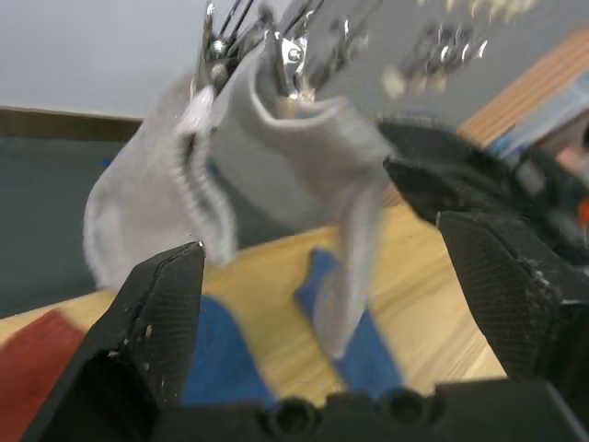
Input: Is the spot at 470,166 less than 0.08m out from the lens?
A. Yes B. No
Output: B. No
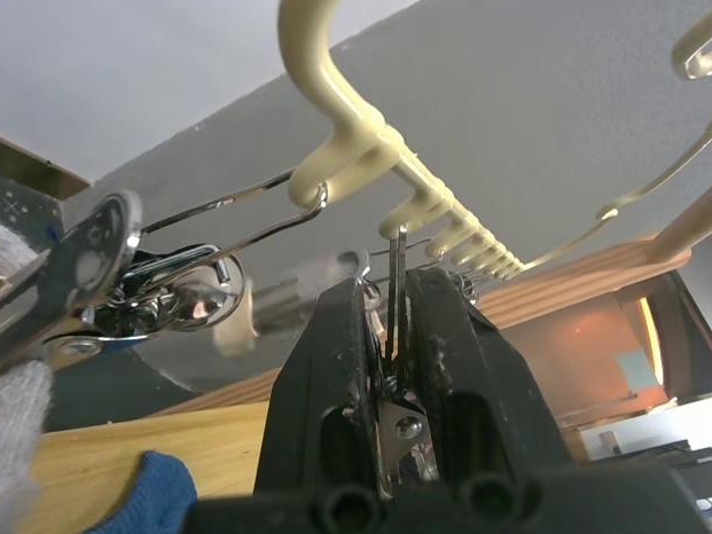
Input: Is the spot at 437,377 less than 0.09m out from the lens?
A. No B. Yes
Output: B. Yes
